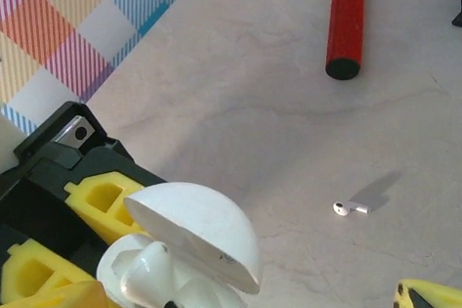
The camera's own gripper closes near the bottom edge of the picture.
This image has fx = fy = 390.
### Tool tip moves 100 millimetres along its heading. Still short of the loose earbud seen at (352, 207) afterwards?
yep

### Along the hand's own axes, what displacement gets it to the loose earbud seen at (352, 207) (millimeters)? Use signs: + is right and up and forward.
+100, -132, +237

